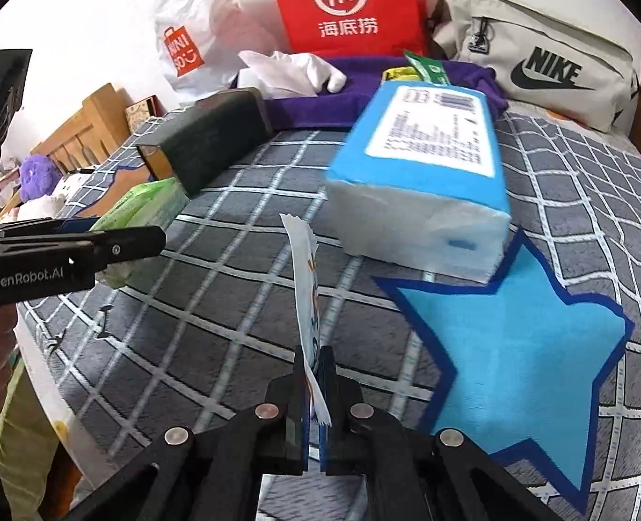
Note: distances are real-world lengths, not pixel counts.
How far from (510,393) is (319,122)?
0.28m

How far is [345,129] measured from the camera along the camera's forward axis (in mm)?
276

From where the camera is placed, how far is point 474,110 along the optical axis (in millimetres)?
155

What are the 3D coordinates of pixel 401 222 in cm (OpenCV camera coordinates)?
(3.9, -1.8, 13.3)

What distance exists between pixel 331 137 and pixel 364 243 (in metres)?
0.16

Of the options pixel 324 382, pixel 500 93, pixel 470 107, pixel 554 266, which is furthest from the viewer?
pixel 500 93

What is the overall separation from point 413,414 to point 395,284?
0.222 feet

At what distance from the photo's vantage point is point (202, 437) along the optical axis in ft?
0.21

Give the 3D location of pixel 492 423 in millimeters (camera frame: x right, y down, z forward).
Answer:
(76, 69, 94)

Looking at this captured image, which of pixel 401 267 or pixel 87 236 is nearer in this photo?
pixel 87 236

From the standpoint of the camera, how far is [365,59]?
37.1cm

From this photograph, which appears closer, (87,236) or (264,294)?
(87,236)

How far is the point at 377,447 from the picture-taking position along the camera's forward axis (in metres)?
0.06

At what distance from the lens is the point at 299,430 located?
6.9cm

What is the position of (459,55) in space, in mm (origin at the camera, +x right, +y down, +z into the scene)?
(210, -314, 318)

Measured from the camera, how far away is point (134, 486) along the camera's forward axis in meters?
0.04

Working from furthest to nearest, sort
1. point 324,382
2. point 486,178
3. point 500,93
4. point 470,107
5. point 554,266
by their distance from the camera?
point 500,93, point 470,107, point 554,266, point 486,178, point 324,382

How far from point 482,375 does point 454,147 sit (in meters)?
0.11

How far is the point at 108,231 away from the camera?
119 mm

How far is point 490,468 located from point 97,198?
1.568ft

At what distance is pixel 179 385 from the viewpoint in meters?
0.13

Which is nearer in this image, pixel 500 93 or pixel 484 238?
pixel 484 238

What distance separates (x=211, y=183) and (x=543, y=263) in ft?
0.91
